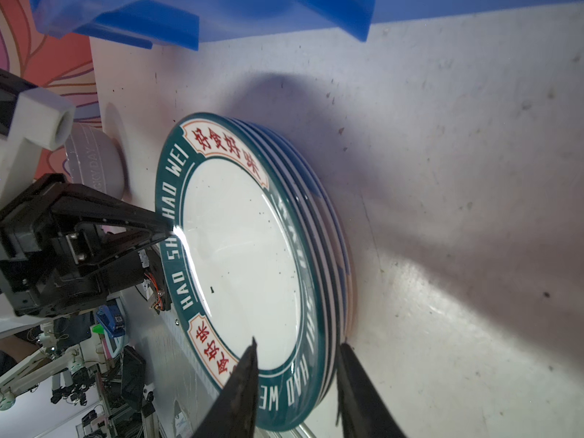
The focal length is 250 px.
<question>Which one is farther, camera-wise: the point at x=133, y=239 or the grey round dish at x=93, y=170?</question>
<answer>grey round dish at x=93, y=170</answer>
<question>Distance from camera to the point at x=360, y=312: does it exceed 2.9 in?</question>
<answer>Yep.</answer>
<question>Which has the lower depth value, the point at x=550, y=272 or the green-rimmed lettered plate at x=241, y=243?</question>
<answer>point at x=550, y=272</answer>
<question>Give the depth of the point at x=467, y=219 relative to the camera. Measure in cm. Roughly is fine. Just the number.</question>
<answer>10</answer>
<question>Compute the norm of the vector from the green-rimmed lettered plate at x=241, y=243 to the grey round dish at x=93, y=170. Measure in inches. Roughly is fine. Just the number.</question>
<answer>14</answer>
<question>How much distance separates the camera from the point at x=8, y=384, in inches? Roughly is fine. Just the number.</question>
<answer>37</answer>
